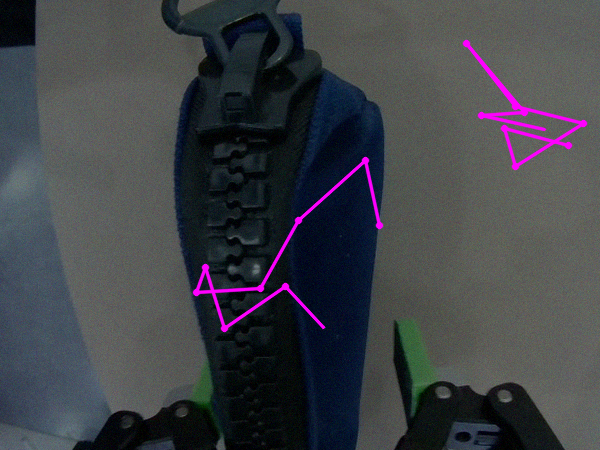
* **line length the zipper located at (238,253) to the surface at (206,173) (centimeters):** 2.0
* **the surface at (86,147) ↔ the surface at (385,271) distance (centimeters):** 16.0
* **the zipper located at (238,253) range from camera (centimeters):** 8.3
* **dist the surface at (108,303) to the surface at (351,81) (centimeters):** 16.6
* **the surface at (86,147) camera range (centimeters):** 16.8
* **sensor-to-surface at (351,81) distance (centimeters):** 16.1
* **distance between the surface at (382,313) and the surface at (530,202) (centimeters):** 9.6
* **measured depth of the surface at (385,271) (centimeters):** 18.1
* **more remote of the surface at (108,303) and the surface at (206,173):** surface at (108,303)
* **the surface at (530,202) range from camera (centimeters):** 17.3
